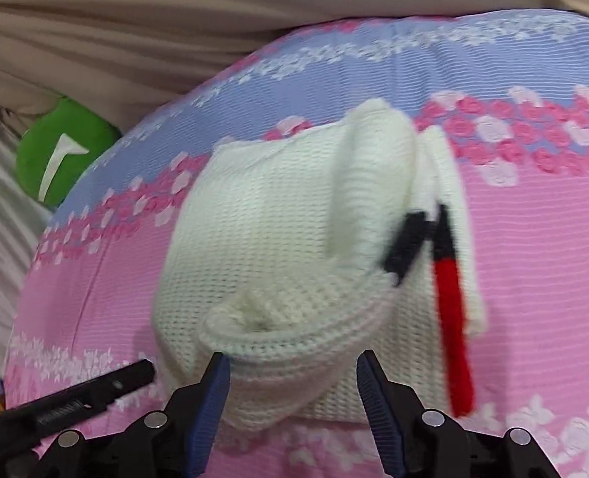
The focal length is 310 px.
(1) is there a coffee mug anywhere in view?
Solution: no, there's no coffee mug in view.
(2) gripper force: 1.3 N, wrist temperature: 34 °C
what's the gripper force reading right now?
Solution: the gripper force is 1.3 N.
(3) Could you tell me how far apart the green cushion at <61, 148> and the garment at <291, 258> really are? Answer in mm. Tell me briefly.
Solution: About 764 mm.
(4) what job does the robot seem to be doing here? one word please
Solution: folding
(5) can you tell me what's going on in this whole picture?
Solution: a white knit garment with black and red trim is bunched up and partly folded on a pink and blue flowery cloth. black gripper fingers reach in from the bottom edge. there's a rounded green thing with a white mark off to the left, and some beige fabric behind.
